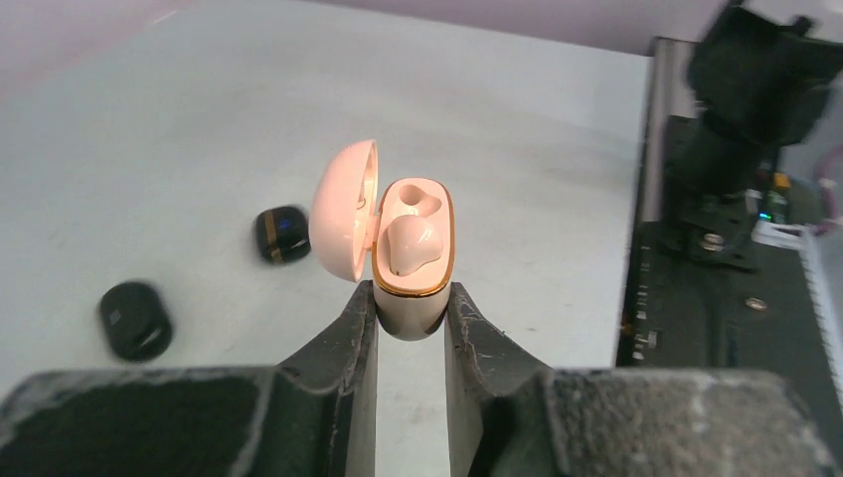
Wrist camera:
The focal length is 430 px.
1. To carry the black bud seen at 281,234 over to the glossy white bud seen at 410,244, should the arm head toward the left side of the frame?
No.
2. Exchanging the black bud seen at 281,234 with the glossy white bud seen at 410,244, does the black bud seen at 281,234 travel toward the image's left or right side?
Right.
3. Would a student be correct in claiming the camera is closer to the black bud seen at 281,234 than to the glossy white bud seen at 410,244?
No.
